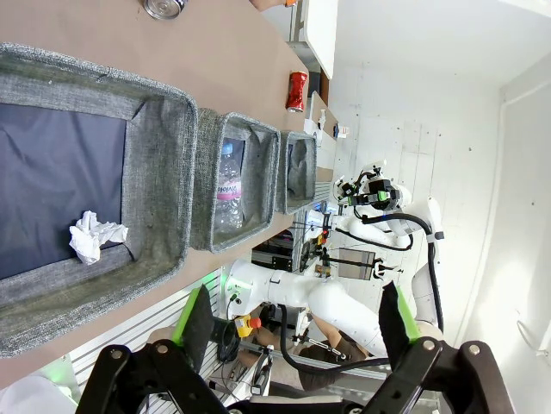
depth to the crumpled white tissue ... 296 millimeters.
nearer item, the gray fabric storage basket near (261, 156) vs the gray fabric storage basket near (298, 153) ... The gray fabric storage basket near (261, 156).
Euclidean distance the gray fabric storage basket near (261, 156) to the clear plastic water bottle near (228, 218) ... 187 millimeters.
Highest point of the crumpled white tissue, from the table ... 38 millimeters.
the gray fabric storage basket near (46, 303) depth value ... 241 millimeters.
